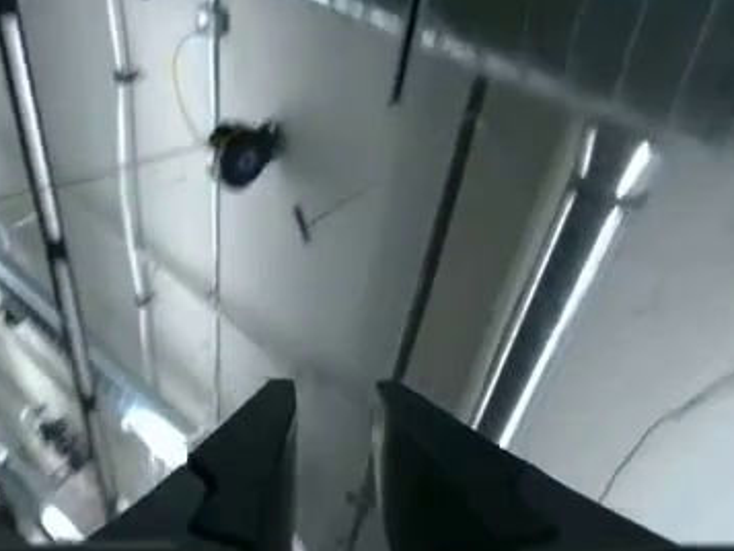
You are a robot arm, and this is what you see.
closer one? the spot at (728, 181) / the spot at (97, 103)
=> spot at (728, 181)
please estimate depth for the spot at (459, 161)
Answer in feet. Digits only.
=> 4.9
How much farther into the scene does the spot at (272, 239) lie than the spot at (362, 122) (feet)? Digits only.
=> 1.3
